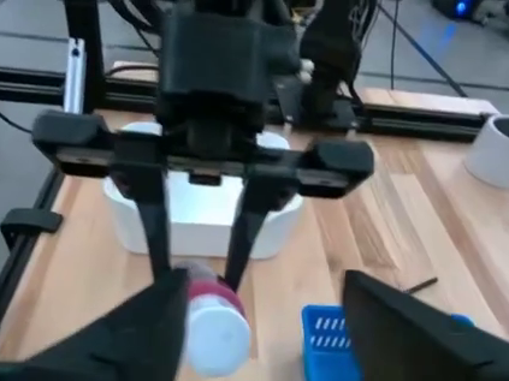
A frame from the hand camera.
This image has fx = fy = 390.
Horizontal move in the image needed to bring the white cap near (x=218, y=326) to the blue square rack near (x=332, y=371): right.
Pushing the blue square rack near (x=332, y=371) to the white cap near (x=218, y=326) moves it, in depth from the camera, closer
